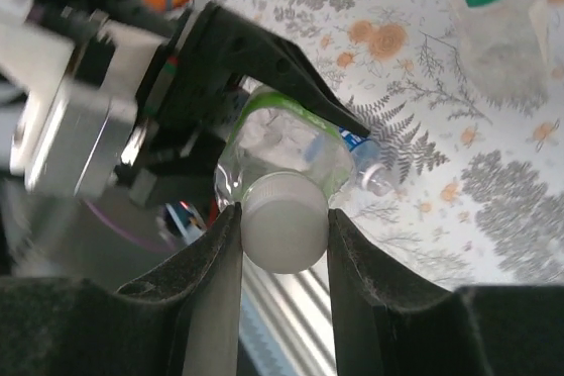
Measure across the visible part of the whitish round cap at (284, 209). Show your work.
True size: about 3.6 cm
Edge pixels: (284, 172), (284, 273)
Size in the image = 273 - 172 = 101 px
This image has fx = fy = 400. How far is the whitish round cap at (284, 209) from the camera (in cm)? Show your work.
Distance from the camera = focal length * true size / size in the image = 400 * 3.6 / 101 = 14.3 cm
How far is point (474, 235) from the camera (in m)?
0.364
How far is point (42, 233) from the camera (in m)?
0.876
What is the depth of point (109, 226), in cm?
72.2
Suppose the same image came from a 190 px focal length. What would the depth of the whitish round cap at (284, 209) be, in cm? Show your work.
Distance from the camera = focal length * true size / size in the image = 190 * 3.6 / 101 = 6.8 cm
